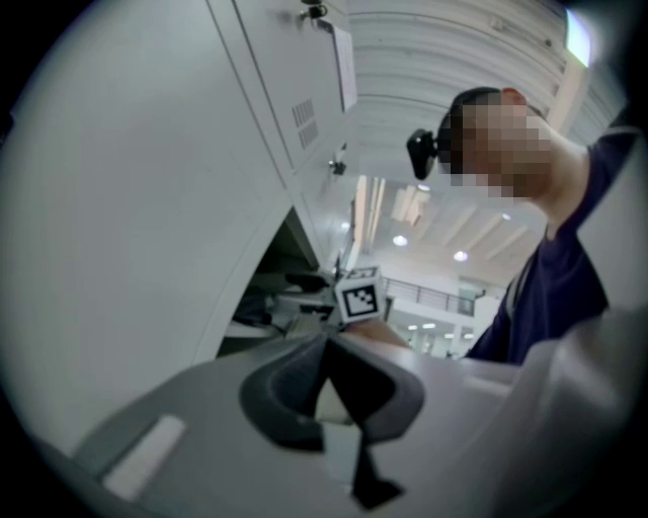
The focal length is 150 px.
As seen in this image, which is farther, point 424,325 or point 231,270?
point 424,325

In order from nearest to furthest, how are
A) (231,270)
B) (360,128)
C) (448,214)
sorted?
(231,270)
(360,128)
(448,214)

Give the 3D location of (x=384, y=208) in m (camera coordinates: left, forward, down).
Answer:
(-1.851, 4.520, -1.583)

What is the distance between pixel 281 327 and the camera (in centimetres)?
40.4

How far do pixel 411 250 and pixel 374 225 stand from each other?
1877 millimetres

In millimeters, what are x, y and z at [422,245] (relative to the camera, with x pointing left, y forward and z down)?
(-3658, 5182, -513)

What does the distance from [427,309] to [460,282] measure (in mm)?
1686

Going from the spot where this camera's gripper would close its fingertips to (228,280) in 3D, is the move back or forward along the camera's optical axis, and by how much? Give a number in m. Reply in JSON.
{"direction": "forward", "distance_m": 0.035}

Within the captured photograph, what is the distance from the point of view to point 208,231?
111mm

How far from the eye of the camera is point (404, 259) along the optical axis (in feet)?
18.006

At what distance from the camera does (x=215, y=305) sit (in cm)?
13.2

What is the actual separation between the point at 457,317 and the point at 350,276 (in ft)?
21.483

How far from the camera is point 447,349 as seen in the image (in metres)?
4.068

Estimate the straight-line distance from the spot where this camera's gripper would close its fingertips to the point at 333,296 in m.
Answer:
0.144

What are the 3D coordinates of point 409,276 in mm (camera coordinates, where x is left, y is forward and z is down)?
(-3118, 5239, 664)

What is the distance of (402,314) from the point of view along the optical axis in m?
5.051

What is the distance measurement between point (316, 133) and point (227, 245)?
0.783 ft

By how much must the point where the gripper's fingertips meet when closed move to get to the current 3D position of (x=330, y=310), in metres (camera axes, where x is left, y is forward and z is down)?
(0.000, 0.134, 0.031)

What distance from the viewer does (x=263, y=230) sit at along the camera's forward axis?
18.0 cm

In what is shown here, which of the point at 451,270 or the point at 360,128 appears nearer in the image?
the point at 360,128

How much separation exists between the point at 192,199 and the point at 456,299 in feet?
22.471

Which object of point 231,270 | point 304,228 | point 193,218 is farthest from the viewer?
point 304,228

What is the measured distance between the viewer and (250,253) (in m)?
0.168

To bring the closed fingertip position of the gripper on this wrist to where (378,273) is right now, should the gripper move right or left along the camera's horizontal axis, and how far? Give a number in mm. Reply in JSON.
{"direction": "right", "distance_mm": 77}

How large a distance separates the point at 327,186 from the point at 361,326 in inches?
12.15

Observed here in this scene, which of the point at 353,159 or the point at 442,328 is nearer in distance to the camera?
the point at 353,159

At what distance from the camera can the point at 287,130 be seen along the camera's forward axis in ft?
0.517
